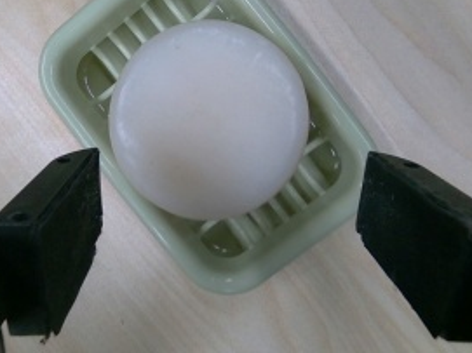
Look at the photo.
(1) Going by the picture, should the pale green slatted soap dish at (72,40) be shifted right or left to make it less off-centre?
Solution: right
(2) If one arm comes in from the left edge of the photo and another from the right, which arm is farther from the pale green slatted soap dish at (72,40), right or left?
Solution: right
